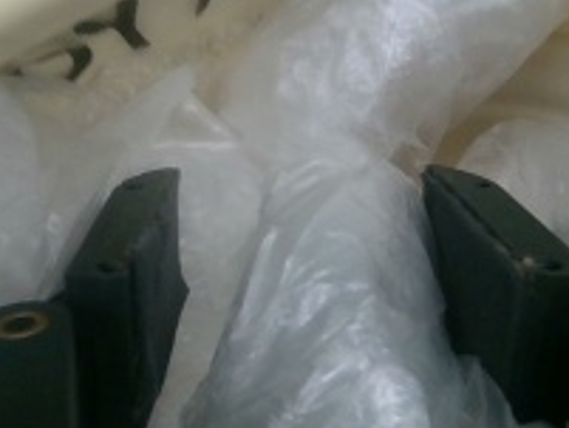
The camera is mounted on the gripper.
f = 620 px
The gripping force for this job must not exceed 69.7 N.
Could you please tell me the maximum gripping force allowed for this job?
The maximum gripping force allowed is 69.7 N.
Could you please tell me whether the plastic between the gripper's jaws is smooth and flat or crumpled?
Crumpled and wrinkled
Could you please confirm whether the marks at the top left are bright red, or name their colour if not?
Black
Find the distance between point column 77, row 49 and the bag at column 409, row 15. A rough figure will do. Answer in a sentence.
The real-world distance between point column 77, row 49 and the bag at column 409, row 15 is approximately 55 mm.
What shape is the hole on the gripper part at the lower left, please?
Round
